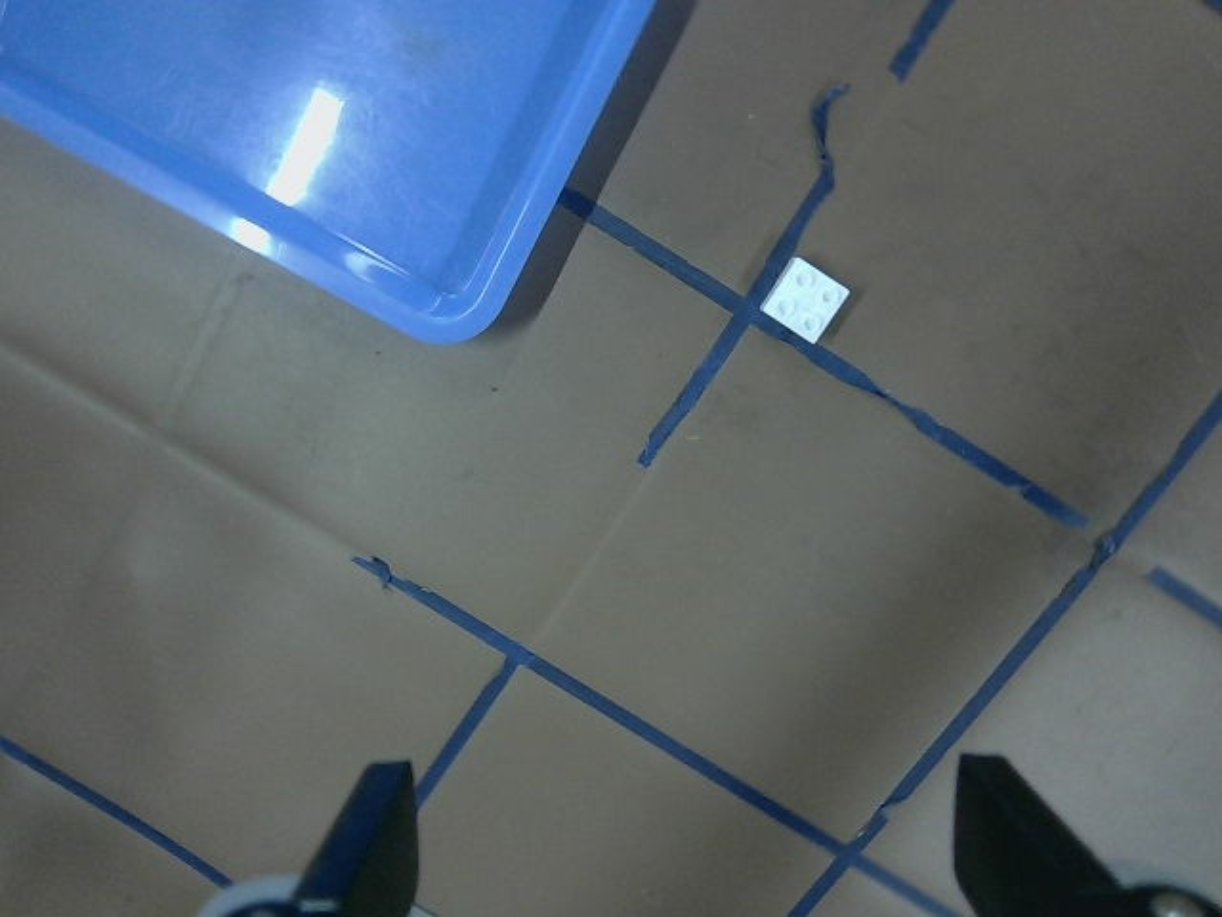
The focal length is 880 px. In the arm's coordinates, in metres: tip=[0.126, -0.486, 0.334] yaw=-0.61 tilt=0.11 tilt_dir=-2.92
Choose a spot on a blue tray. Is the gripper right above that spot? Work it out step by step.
Blue tray: at (384, 144)
Going straight down, the gripper lands at: (683, 456)
Error right in the image ≈ -0.155 m
Error up in the image ≈ 0.170 m
Image right, in the arm's axes = (cos(yaw), sin(yaw)) = (cos(-0.61), sin(-0.61)) = (0.820, -0.573)
Image up, in the arm's axes = (-sin(yaw), cos(yaw)) = (0.573, 0.820)
Move = error right · image right + error up · image up = -0.155 · (0.820, -0.573) + 0.170 · (0.573, 0.820) = (-0.030, 0.228) m
Goal = tip + move = (0.126, -0.486) + (-0.030, 0.228) = (0.096, -0.258) m
Distance to move = √((-0.030)² + 0.228²) = 0.230 m
Lined up (within 0.02 m)? 0.230 ≥ 0.02, so no
